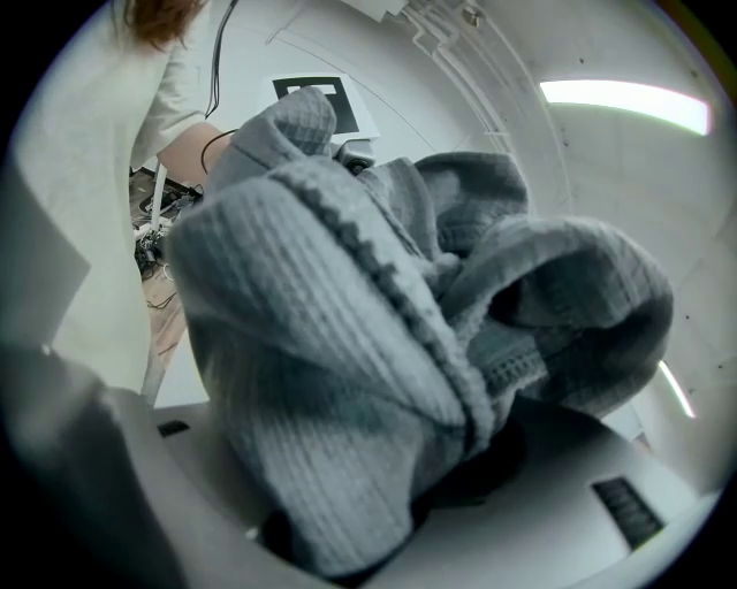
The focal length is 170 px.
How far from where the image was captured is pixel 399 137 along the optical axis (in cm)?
181.5

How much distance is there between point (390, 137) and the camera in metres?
1.808

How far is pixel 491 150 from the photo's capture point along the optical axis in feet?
6.299
